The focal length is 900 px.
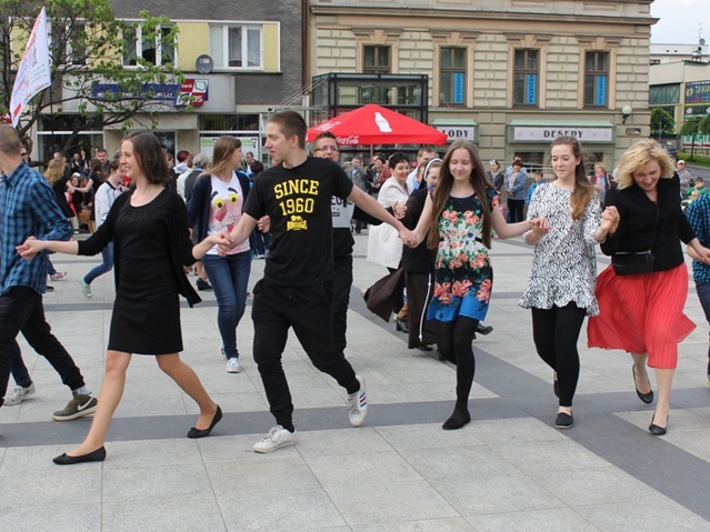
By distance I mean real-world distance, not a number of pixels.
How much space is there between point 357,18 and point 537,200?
90.0 ft

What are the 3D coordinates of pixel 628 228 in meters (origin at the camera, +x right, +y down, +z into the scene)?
(1.71, -0.24, 5.64)

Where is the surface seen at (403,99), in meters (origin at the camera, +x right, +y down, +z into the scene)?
(1.48, -5.05, 27.20)

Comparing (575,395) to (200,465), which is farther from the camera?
(575,395)

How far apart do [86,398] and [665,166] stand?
3915 millimetres

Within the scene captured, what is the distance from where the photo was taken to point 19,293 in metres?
5.17

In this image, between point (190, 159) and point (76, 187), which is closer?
point (190, 159)

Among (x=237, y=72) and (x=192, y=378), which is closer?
(x=192, y=378)

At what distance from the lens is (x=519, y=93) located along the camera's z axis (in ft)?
111

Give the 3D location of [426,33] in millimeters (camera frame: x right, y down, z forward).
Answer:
(2574, -8409, 32522)

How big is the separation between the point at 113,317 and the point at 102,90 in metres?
22.5

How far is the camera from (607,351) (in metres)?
7.94

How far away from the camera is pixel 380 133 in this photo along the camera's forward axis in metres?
14.8

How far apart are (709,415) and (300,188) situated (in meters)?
3.15

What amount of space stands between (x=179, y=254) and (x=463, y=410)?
2021 mm

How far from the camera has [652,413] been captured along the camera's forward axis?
235 inches

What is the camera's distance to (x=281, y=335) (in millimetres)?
5055

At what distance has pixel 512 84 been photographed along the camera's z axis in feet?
110

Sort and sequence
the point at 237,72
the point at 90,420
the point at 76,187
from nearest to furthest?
the point at 90,420, the point at 76,187, the point at 237,72

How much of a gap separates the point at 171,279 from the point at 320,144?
214cm

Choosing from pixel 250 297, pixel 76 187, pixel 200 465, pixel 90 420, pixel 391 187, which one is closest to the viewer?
pixel 200 465

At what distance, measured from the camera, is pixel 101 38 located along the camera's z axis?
1999 centimetres

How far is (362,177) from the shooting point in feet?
69.8
